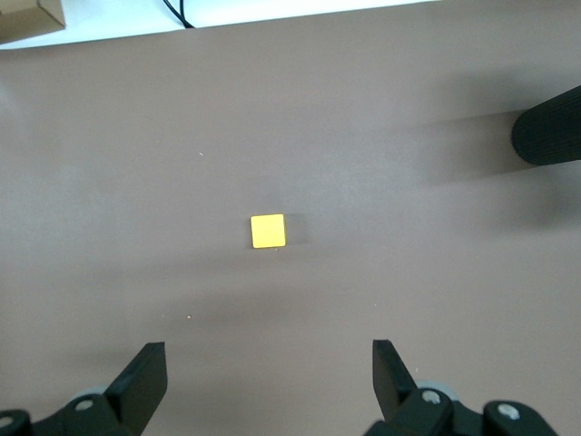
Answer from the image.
Measured from the camera, the surface at 292,330 is 58.5cm away.
The surface at 103,203 lies at roughly 59.5cm from the camera.
Of the surface at 106,398 and the surface at 401,56, the one sitting further away is the surface at 401,56.
The photo places the surface at 216,91 at a depth of 58.5cm.
The z-distance from the camera to the surface at 500,231 is 56.8cm.
The depth of the surface at 185,270 is 59.1cm.
